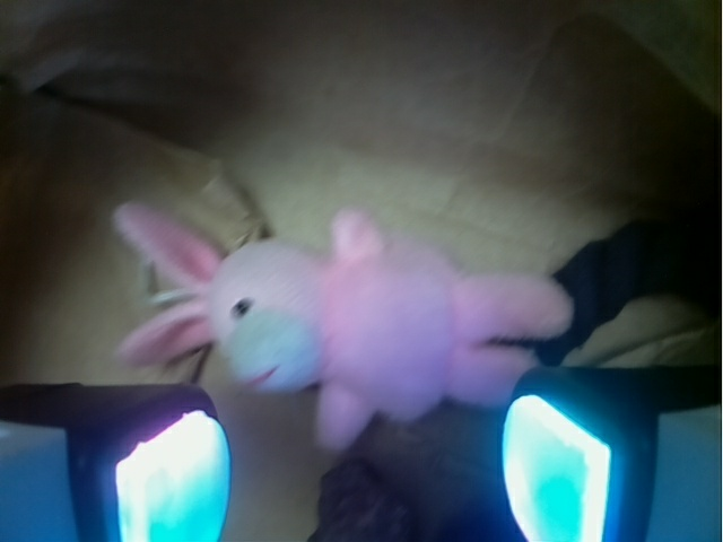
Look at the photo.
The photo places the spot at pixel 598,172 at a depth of 8.6 cm.
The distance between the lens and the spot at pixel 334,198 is 10.7 cm.
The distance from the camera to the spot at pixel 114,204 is 12.0 cm.
